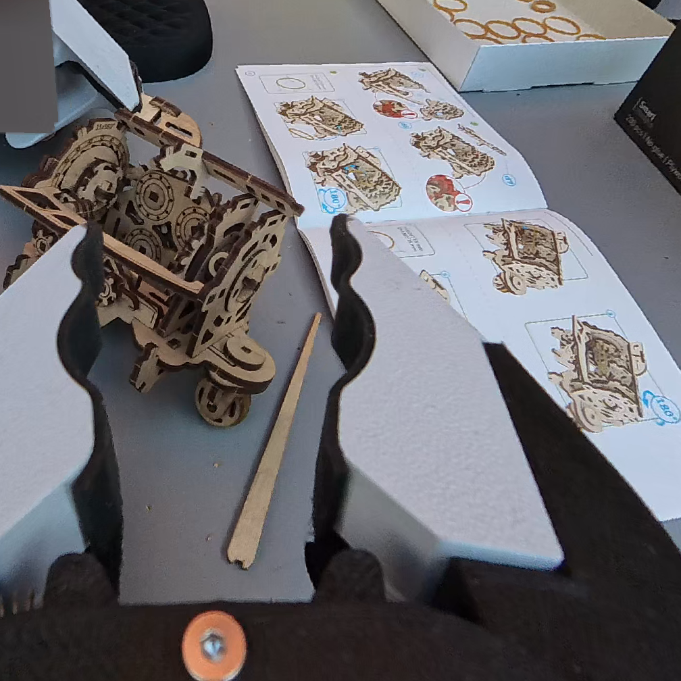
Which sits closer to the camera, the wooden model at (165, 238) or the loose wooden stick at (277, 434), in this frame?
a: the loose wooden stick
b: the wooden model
b
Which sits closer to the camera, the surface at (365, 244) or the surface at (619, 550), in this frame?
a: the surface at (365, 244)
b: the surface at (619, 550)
b
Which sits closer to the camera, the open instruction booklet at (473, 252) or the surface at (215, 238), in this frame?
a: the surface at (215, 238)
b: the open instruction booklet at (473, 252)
a
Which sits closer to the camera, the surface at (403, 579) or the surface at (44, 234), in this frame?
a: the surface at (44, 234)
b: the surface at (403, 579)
b
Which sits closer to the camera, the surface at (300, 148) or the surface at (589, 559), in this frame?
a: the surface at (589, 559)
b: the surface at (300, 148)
a
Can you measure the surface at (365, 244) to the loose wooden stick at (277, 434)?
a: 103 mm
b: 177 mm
a
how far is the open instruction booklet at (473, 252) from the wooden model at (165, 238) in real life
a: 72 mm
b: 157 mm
b
